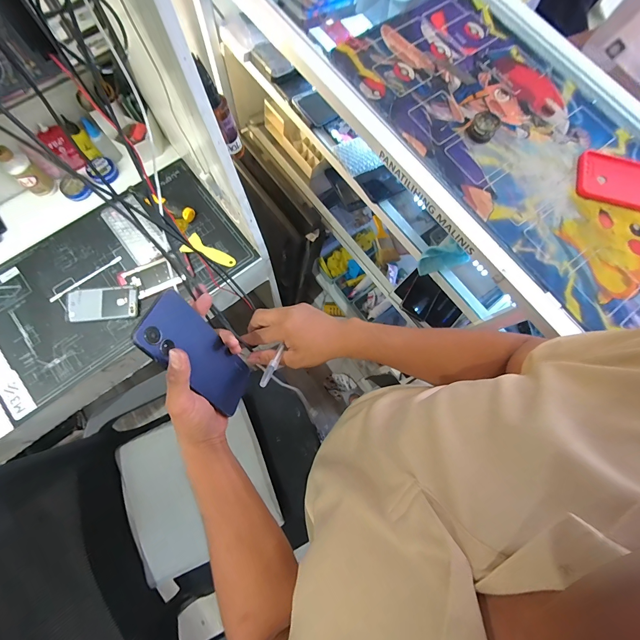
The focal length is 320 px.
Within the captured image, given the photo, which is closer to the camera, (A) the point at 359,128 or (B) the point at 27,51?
(B) the point at 27,51

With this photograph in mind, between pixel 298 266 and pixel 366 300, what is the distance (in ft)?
0.982

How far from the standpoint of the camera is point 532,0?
79.9 centimetres

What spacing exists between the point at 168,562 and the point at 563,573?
902 millimetres

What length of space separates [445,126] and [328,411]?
1129mm

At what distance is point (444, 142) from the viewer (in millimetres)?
475

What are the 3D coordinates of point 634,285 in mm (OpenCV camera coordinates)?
(435, -48, 437)

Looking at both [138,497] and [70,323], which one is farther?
[138,497]

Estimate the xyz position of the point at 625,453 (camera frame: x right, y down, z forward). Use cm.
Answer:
(15.9, 7.0, 16.4)

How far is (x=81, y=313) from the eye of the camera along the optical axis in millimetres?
672

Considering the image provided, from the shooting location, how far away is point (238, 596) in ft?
1.078

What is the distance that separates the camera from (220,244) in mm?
727

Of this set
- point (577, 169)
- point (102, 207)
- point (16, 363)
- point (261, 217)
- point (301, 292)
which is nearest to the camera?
point (577, 169)

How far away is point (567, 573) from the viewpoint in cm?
13.0

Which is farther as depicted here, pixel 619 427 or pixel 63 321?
pixel 63 321

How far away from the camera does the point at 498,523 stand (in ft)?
0.538

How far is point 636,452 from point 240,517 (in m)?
0.357

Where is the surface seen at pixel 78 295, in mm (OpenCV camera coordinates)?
(-518, -53, 677)

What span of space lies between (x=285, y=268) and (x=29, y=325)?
0.658m

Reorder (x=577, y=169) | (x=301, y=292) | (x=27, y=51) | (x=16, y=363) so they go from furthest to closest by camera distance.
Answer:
(x=301, y=292) → (x=16, y=363) → (x=577, y=169) → (x=27, y=51)

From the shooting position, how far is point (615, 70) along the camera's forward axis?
0.567 m

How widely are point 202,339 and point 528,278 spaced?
1.445 ft

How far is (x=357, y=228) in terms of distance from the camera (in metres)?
1.253
